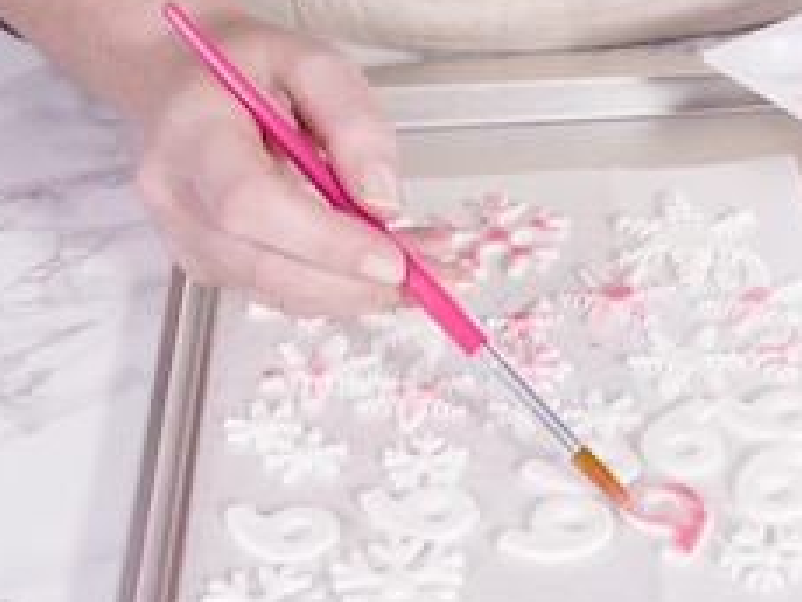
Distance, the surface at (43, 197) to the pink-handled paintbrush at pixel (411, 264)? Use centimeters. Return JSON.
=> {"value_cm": 15.8}
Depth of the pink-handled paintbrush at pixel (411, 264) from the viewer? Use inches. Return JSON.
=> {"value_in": 32.4}
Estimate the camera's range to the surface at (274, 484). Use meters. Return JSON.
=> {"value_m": 0.803}
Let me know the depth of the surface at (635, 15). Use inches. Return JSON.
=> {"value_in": 39.6}
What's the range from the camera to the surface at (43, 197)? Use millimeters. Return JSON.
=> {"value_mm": 931}
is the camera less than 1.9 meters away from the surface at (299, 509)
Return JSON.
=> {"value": true}
